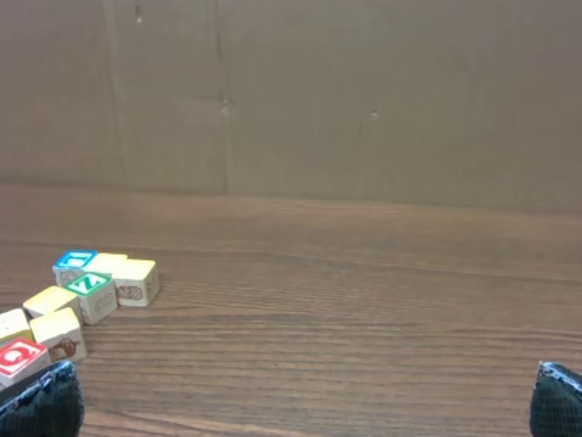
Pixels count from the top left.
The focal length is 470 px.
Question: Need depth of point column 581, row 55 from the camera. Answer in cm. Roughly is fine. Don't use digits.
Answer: fifty-two centimetres

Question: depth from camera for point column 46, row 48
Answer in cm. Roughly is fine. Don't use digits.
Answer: sixty-one centimetres

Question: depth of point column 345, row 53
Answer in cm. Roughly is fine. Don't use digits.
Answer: fifty-six centimetres

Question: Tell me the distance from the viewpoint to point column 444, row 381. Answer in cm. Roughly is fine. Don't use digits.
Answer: thirty-four centimetres

